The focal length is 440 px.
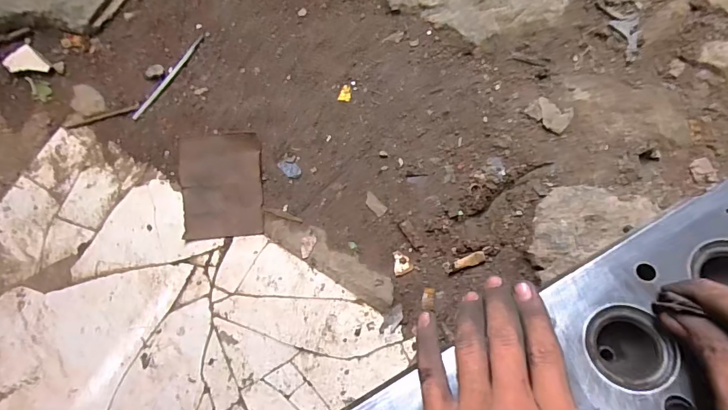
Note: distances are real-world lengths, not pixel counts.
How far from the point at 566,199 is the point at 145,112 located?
0.403 m

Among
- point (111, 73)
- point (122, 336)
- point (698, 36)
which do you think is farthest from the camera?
point (698, 36)

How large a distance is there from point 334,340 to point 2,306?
0.966 ft

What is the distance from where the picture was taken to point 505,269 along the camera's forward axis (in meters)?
0.406

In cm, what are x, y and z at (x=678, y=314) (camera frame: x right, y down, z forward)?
(17.9, 6.2, 25.5)

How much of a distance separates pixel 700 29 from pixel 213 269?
54.3cm

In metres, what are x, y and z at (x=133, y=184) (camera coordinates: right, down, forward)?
(-0.218, -0.020, 0.403)

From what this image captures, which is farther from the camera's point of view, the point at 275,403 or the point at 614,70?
the point at 614,70

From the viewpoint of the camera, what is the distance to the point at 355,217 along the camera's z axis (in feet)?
1.340

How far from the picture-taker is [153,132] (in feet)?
1.352

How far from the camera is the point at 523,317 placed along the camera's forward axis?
277 mm

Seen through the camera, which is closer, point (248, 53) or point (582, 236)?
point (582, 236)

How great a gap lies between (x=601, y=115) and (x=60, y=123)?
0.521 m

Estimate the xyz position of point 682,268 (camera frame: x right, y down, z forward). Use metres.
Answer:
(0.206, 0.042, 0.289)

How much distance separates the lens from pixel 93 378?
368 mm

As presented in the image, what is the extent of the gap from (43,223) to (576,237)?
1.580 ft

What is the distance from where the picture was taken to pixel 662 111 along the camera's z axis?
43.2 cm

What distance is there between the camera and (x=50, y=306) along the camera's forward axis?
0.377m

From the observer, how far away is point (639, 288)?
0.287 meters

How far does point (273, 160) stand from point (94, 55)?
0.205m

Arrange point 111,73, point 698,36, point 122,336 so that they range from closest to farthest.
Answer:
point 122,336 → point 111,73 → point 698,36

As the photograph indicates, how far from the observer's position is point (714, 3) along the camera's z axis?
1.522 ft

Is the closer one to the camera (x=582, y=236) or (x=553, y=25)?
(x=582, y=236)
